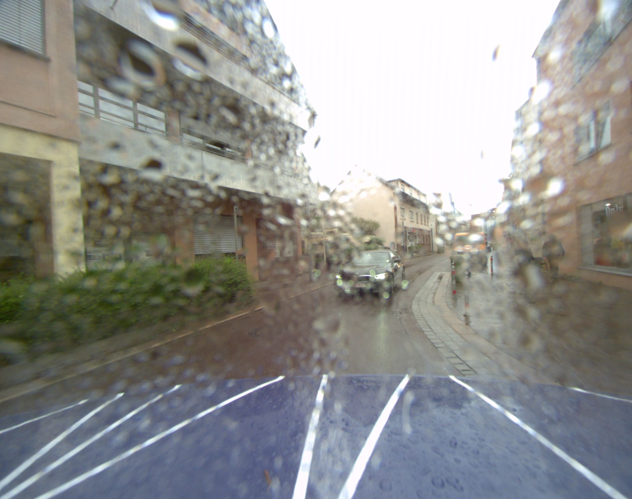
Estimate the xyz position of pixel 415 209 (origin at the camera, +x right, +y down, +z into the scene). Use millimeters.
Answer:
(13177, -5219, 31767)

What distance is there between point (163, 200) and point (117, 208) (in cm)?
126

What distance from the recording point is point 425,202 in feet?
119

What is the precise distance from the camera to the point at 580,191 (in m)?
8.39

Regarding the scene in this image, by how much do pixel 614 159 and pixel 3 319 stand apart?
13413mm

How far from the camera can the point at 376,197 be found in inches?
1084

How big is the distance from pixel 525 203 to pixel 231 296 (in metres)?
18.0

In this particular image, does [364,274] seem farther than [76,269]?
Yes

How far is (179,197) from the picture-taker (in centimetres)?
870

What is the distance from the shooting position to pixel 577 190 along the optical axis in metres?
8.57

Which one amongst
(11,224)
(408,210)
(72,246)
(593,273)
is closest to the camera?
(72,246)

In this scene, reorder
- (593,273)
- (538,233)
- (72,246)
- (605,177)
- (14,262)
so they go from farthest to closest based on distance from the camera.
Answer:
(538,233) → (593,273) → (605,177) → (14,262) → (72,246)

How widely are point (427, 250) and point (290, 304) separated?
32.5 metres

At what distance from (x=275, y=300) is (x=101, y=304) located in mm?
4596

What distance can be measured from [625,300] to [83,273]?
12.4 m

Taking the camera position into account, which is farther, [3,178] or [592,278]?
[592,278]

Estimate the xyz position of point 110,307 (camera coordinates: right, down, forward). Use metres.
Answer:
(-3.32, 0.93, 4.12)

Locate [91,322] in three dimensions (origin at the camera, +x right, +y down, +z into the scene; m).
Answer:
(-3.42, 1.12, 3.88)

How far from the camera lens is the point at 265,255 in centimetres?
1145

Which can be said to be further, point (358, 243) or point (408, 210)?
point (408, 210)

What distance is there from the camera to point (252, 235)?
11058 mm

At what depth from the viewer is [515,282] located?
9.41m

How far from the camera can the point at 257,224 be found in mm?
11344
